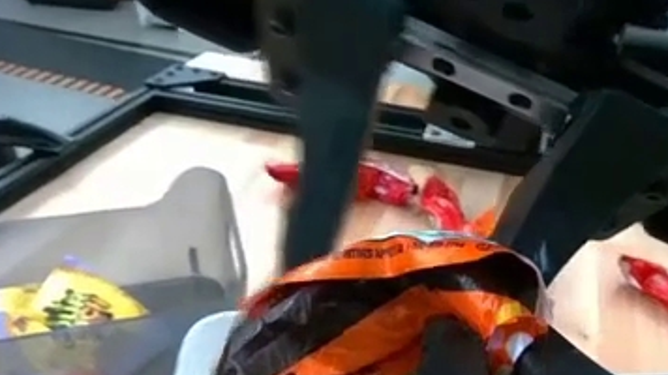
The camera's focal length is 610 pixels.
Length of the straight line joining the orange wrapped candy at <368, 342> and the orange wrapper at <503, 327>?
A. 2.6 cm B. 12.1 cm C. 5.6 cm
A
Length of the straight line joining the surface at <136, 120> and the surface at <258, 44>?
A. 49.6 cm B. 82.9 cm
A
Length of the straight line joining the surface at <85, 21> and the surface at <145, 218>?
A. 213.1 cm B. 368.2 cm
B
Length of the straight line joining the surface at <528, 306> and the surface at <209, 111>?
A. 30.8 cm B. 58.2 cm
B
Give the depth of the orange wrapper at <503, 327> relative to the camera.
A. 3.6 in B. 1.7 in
A
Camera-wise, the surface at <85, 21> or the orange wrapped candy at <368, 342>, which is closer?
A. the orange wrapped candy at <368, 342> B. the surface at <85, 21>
A
